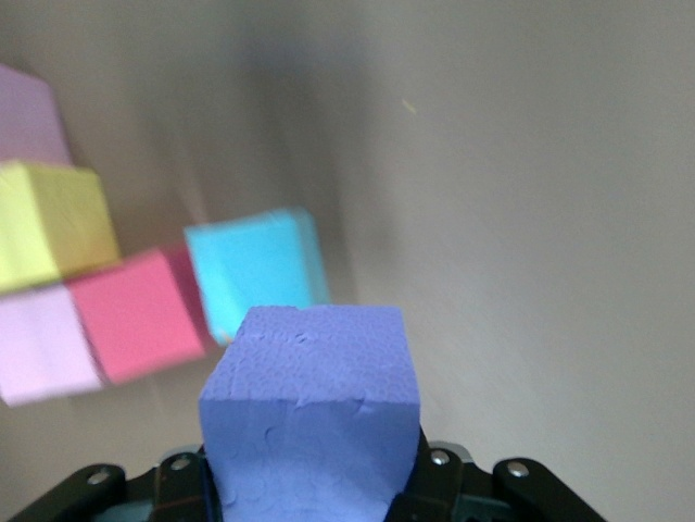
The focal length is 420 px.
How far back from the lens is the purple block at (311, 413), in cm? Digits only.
10.3

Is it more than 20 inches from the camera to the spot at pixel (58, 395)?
No.

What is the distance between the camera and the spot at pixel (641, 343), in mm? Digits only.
266

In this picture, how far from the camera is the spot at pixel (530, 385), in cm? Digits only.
27.6

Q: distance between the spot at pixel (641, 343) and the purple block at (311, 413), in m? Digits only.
0.256

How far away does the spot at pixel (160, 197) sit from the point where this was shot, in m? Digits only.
0.280

